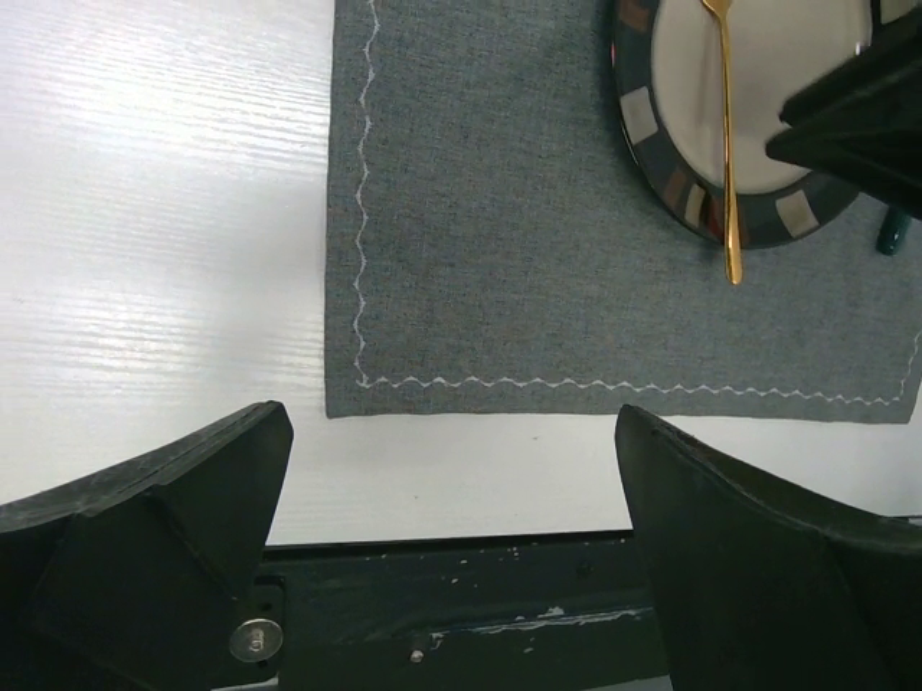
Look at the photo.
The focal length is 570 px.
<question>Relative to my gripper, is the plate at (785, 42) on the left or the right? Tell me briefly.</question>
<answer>The plate at (785, 42)? right.</answer>
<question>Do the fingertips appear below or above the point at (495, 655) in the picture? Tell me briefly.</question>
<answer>In the picture, the fingertips are above the point at (495, 655).</answer>
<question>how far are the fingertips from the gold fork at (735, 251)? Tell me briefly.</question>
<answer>approx 0.265 m</answer>
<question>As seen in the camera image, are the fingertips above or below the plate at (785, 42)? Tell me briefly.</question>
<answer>The fingertips appear below the plate at (785, 42) in the camera image.</answer>
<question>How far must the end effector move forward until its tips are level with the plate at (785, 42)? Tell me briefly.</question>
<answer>0.277 m along the approach axis.</answer>
